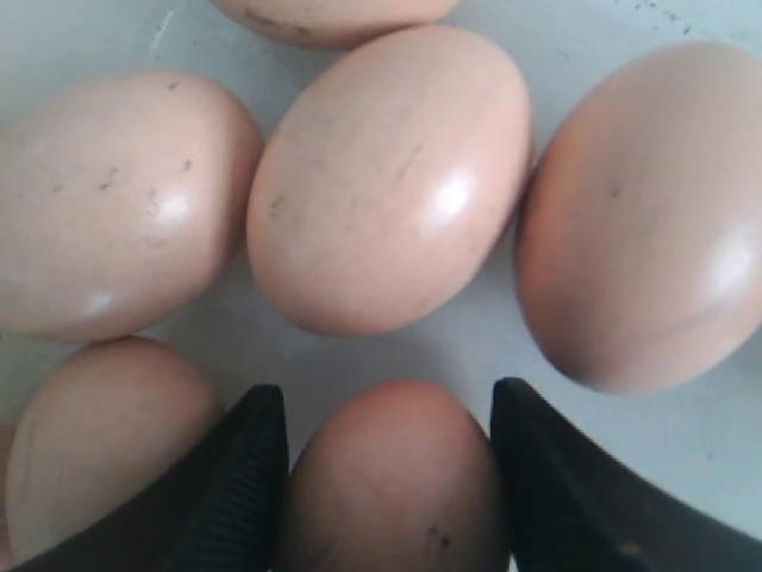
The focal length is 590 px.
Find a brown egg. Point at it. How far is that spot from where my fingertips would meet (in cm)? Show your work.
Where the fingertips would meet: at (386, 427), depth ≈ 12.0 cm
Brown egg: at (638, 265), depth ≈ 8.2 cm
Forward = object depth - fingertip depth = 8.2 - 12.0 = -3.8 cm
Right of the fingertips ≈ 3.4 cm
Down from the fingertips ≈ -3.3 cm
Straight-line distance = sqrt(forward^2 + right^2 + down^2) = sqrt((-3.8)^2 + 3.4^2 + (-3.3)^2) = 6.1 cm
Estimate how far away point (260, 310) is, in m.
0.137
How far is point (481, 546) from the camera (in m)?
0.090
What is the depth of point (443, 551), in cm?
8.6
